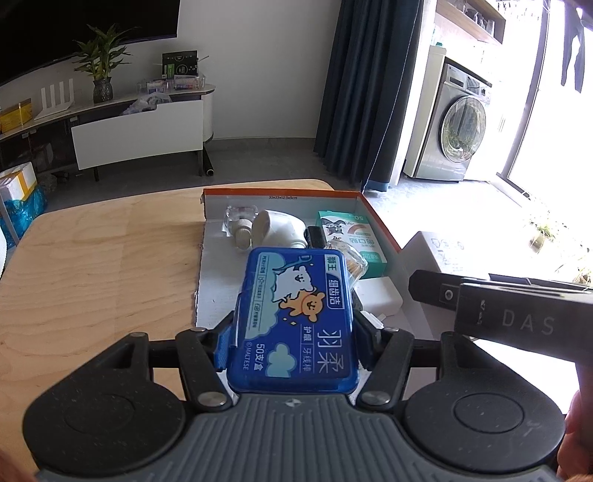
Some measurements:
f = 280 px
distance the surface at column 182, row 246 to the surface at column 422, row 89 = 160 centimeters.
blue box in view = Yes.
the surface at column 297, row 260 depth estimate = 15 centimeters.
